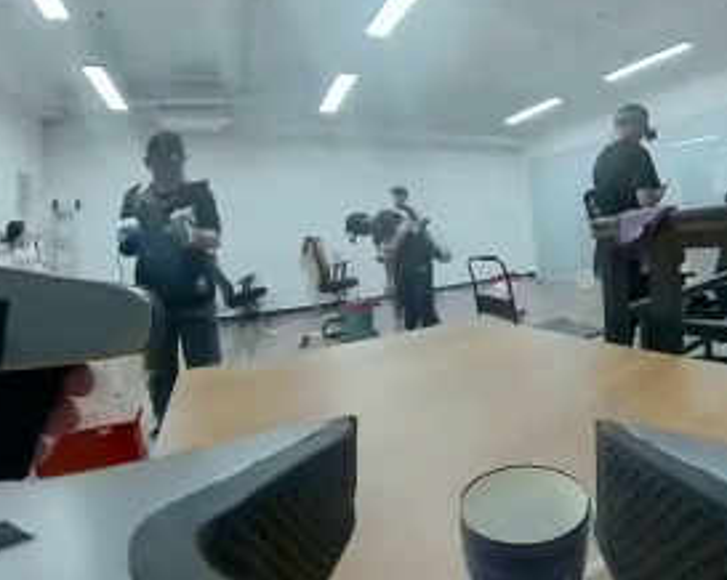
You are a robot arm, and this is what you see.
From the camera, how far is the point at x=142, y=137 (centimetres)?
542.9 cm
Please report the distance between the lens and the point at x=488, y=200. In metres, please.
6.716 m
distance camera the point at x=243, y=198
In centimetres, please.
617.7 cm
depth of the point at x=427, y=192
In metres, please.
6.590 m
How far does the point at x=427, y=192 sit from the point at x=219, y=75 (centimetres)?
367.3 cm
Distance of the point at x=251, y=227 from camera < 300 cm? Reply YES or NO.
NO
